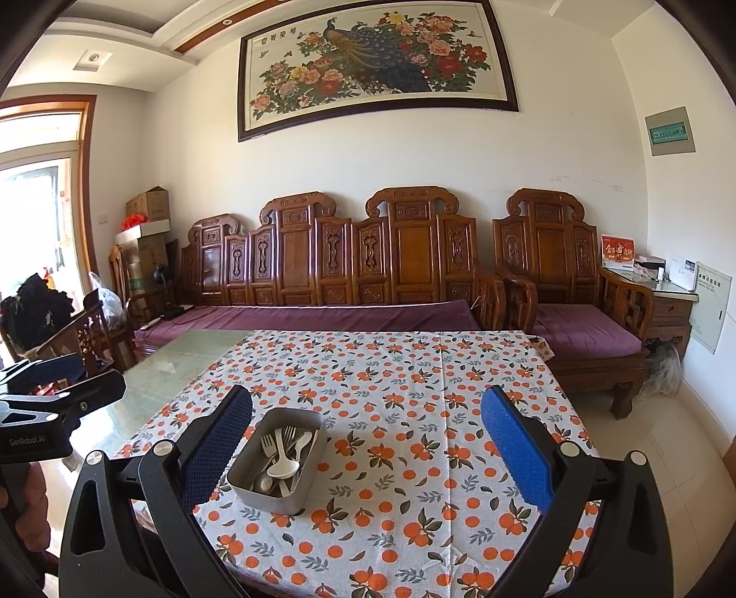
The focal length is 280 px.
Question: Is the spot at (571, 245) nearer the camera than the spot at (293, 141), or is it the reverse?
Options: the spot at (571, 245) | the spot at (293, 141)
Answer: the spot at (571, 245)

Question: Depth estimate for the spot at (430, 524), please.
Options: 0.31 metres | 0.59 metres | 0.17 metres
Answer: 0.31 metres

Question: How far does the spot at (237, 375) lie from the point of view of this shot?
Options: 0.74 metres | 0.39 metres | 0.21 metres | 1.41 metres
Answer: 0.74 metres

